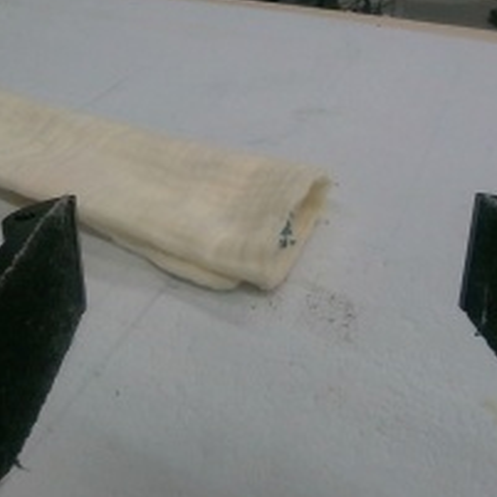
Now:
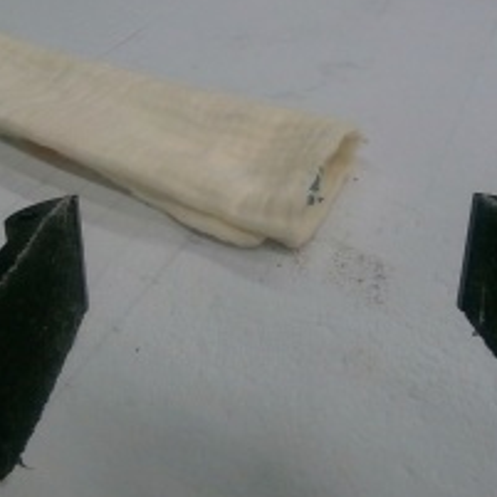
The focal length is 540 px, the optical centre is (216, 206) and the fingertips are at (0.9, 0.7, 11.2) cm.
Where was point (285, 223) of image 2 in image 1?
[259, 267]
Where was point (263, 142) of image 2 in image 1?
[237, 188]
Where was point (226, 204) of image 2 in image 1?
[202, 249]
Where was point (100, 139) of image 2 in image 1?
[82, 189]
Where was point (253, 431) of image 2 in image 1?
[228, 470]
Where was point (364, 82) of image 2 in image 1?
[335, 128]
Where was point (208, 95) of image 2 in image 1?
[186, 143]
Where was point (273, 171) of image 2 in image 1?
[247, 217]
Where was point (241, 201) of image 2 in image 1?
[216, 246]
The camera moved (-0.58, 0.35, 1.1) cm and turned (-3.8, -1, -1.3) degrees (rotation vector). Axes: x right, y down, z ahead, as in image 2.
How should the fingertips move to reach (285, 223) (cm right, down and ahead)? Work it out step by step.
Same point in image 1: (259, 267)
Lens distortion: small
Corrected for the turn = (259, 267) rotated by (3.8, 1, 1.3) degrees = (267, 232)
Parallax in x = 267 - 285 = -18 px
Pixels from centre = 267 - 216 = 51 px
Depth = (focal length * move right - pixels from centre * move ahead) / parallax = (540 * (-0.58) - 51 * 1.1) / (-18) = (-313.2 - 56.1) / (-18) = -369.3 / (-18) = 20.5 cm
Right of the camera = (x - centre x) * depth / focal length = (285 - 216) * 20.5 / 540 = 2.6 cm
Down from the camera = (y - centre y) * depth / focal length = (223 - 206) * 20.5 / 540 = 0.6 cm
Offset = (right, down, depth) - fingertips = (2.6, 0.6, 20.5) - (0.9, 0.7, 11.2) = (1.7, -0.1, 9.3) cm
Would closing now pinch that exact spot? no
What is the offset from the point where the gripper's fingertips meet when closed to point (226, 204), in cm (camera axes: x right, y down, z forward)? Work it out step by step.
Same point in image 1: (202, 249)
Lens distortion: small
Corrected for the turn = (202, 249) rotated by (3.8, 1, 1.3) degrees = (211, 213)
Parallax in x = 211 - 226 = -15 px
Pixels from centre = 211 - 216 = -5 px
Depth = (focal length * move right - pixels from centre * move ahead) / parallax = (540 * (-0.58) - (-5) * 1.1) / (-15) = (-313.2 - (-5.5)) / (-15) = -307.7 / (-15) = 20.5 cm
Right of the camera = (x - centre x) * depth / focal length = (226 - 216) * 20.5 / 540 = 0.4 cm
Down from the camera = (y - centre y) * depth / focal length = (204 - 206) * 20.5 / 540 = -0.1 cm
Offset = (right, down, depth) - fingertips = (0.4, -0.1, 20.5) - (0.9, 0.7, 11.2) = (-0.5, -0.8, 9.3) cm
Would closing now pinch that exact spot? no
